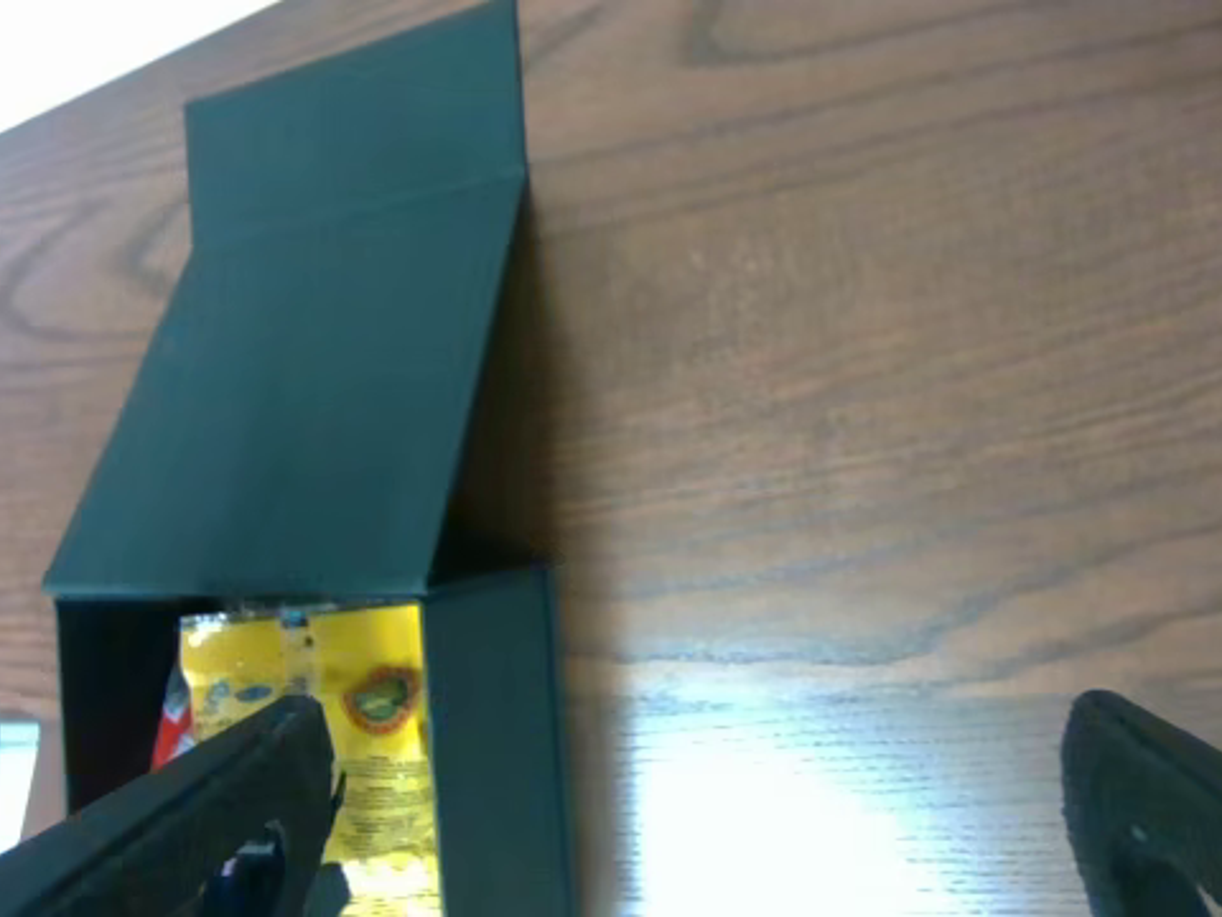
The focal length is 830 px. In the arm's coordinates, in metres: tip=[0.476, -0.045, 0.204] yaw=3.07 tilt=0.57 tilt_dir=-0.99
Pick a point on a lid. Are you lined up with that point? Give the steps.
Lid: at (271, 485)
Going straight down, the gripper lands at: (905, 562)
Offset right in the image: about -0.229 m
Offset up in the image: about 0.026 m
Image right, in the arm's axes = (cos(yaw), sin(yaw)) = (cos(3.07), sin(3.07)) = (-0.997, 0.072)
Image up, in the arm's axes = (-sin(yaw), cos(yaw)) = (-0.072, -0.997)
Move = offset right * image right + offset up * image up = -0.229 * (-0.997, 0.072) + 0.026 * (-0.072, -0.997) = (0.226, -0.042) m
Goal = tip + move = (0.476, -0.045) + (0.226, -0.042) = (0.702, -0.087) m
Distance to move = sqrt(0.226^2 + (-0.042)^2) = 0.230 m
Lined up (within 0.02 m)? 0.230 >= 0.02, so no
